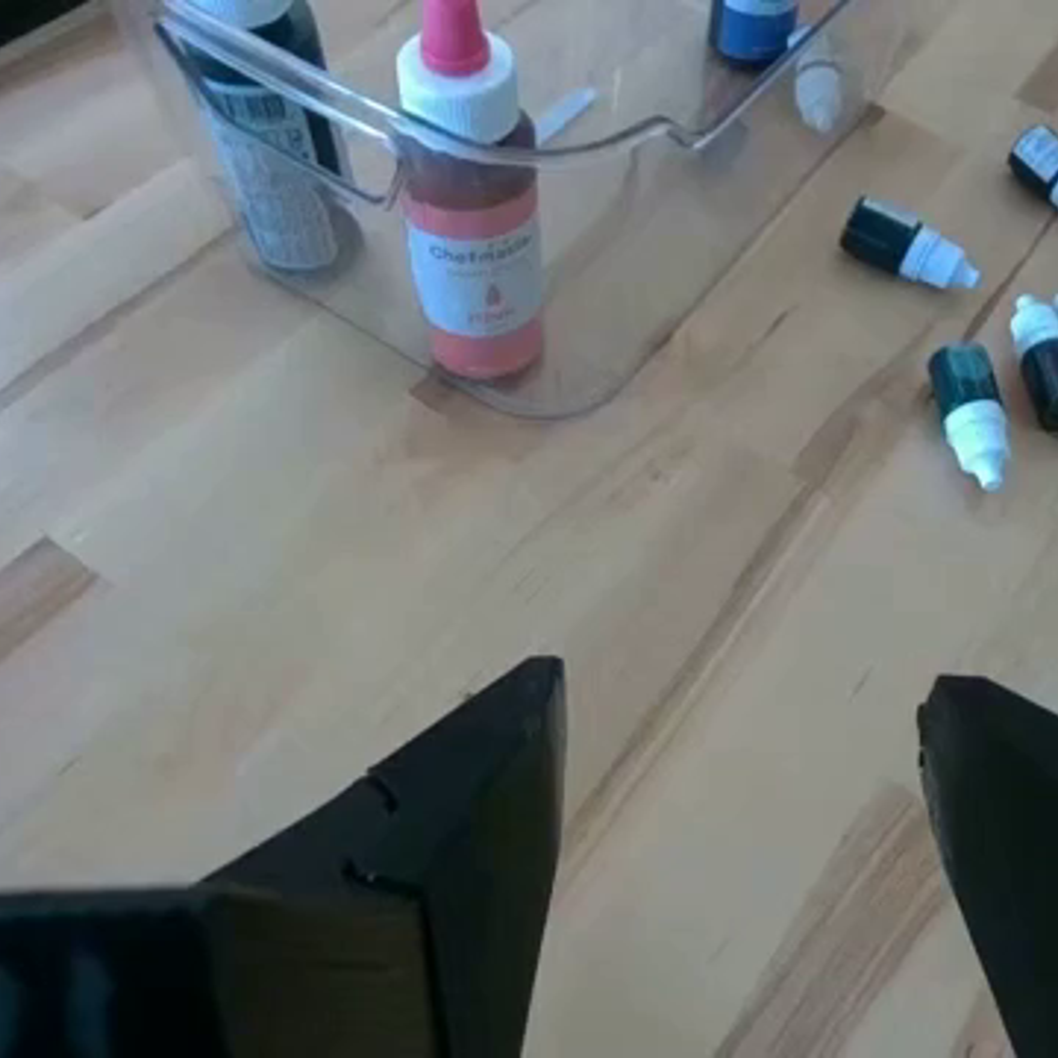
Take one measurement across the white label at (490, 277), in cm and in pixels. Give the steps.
Actual size ≈ 3.4 cm
Opposite edges: (415, 283), (541, 274)
Size in pixels = sqrt((541 - 415)^2 + (283 - 274)^2) = 126 px
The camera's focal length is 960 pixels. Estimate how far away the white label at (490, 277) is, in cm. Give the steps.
Depth = focal length * actual size / size in pixels = 960 * 3.4 / 126 = 25.9 cm
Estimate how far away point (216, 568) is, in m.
0.257
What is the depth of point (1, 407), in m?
0.276
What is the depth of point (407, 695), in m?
0.244
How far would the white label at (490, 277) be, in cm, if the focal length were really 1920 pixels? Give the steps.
Depth = focal length * actual size / size in pixels = 1920 * 3.4 / 126 = 51.8 cm
